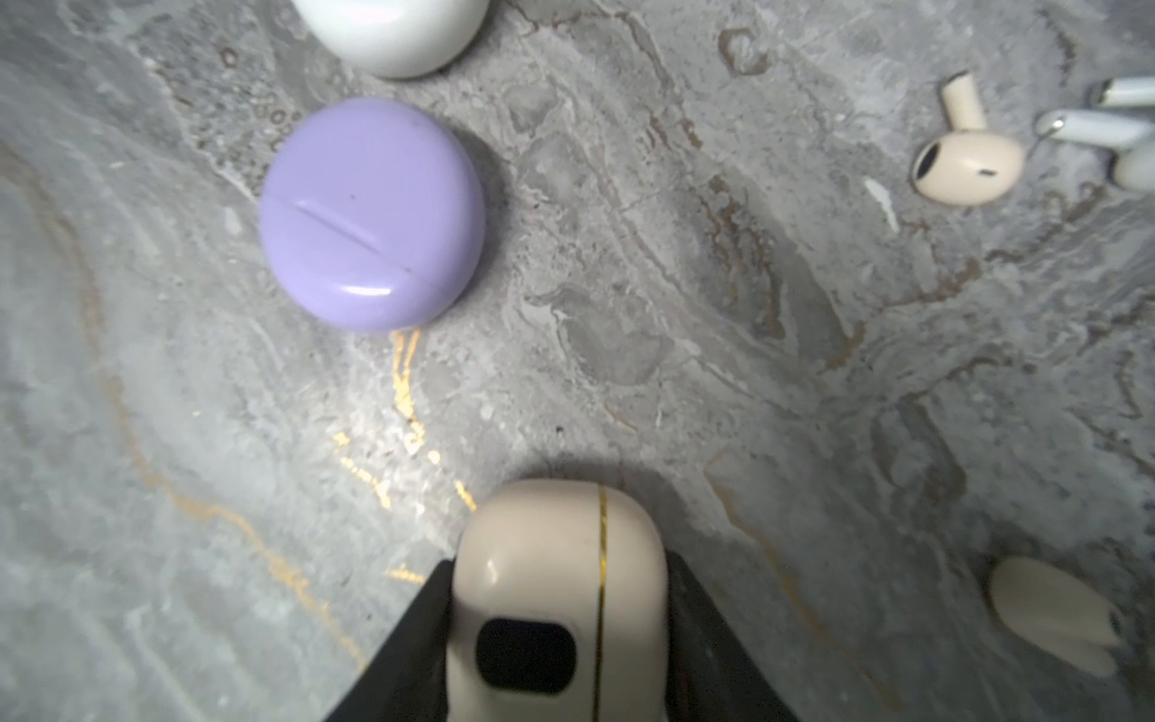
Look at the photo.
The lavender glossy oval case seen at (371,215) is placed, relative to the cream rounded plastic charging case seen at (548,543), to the left in this shot.
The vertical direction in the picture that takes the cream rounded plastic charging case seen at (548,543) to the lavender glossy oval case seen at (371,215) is up.
